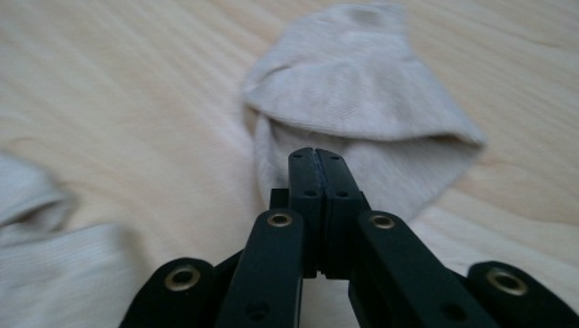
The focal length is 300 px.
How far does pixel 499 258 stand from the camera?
109mm

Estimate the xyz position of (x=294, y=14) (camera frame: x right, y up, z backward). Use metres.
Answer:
(0.003, 0.083, -0.165)

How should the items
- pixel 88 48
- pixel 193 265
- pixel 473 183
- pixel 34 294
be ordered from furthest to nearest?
1. pixel 88 48
2. pixel 473 183
3. pixel 34 294
4. pixel 193 265

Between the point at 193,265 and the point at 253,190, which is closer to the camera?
the point at 193,265

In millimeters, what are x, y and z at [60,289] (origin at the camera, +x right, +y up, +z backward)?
(-71, -39, -92)

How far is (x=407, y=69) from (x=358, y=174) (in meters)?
0.071

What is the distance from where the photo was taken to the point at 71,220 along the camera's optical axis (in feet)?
0.342

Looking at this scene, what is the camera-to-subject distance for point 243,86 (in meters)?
0.124

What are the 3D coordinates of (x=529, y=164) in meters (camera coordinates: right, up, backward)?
(0.106, 0.000, -0.129)

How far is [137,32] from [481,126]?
0.573 ft

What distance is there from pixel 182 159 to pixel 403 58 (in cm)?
11.7

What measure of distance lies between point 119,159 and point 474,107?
161 millimetres

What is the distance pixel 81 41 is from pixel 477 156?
0.633ft

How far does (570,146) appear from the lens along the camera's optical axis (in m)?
0.136

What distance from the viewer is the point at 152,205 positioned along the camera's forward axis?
0.109m

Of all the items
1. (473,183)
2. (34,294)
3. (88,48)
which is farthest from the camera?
(88,48)

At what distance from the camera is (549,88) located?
6.01 inches

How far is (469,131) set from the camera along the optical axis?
11.7 cm

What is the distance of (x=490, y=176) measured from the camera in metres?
0.125

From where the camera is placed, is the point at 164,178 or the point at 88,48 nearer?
the point at 164,178

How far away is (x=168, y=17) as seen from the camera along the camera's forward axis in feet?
0.515

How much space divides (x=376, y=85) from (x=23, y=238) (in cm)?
14.2
